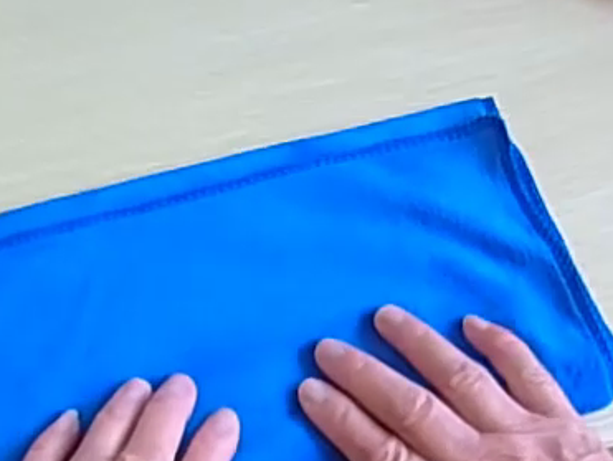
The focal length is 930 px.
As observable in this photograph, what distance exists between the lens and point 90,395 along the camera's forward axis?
15.24 inches

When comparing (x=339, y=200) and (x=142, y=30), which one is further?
(x=142, y=30)

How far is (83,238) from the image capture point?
0.428m

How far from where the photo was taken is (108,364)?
39.4 cm

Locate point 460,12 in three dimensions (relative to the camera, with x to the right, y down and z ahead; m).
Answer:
(0.084, -0.120, 0.512)

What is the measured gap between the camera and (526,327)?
38.7 centimetres

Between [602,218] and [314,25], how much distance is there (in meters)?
0.199

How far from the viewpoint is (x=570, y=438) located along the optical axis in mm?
354

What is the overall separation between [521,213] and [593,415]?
0.092 m

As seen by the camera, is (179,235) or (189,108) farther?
(189,108)

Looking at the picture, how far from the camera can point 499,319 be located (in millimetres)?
391

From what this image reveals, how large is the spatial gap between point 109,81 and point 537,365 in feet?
1.006

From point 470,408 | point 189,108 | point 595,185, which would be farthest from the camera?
point 189,108

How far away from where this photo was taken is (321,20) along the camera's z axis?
1.754 ft

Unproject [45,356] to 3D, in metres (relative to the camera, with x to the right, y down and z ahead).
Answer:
(-0.111, 0.053, 0.396)

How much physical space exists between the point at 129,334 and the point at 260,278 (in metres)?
0.061

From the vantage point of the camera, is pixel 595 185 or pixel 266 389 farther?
pixel 595 185

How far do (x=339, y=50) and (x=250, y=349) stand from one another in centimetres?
20.2

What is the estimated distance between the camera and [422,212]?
420 mm

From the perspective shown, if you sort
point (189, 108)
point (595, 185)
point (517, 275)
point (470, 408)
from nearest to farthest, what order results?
point (470, 408), point (517, 275), point (595, 185), point (189, 108)

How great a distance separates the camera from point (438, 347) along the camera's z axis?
0.370 metres

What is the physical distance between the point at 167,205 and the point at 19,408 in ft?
0.374

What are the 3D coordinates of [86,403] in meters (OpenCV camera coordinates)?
(-0.091, 0.071, 0.385)
